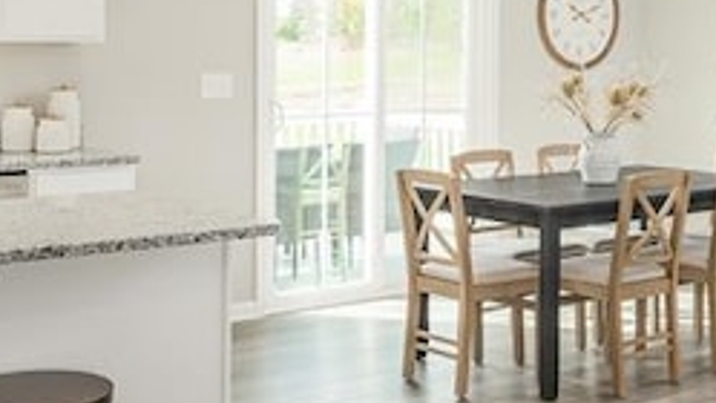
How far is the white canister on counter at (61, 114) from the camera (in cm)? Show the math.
Edges: (62, 85), (66, 151)
True size ≈ 29.3 cm
Size in the image = sqrt((66 - 62)^2 + (151 - 85)^2) = 66 px
Focal length ≈ 1300 px
Distance from the camera = focal length * true size / size in the image = 1300 * 29.3 / 66 = 577.1 cm
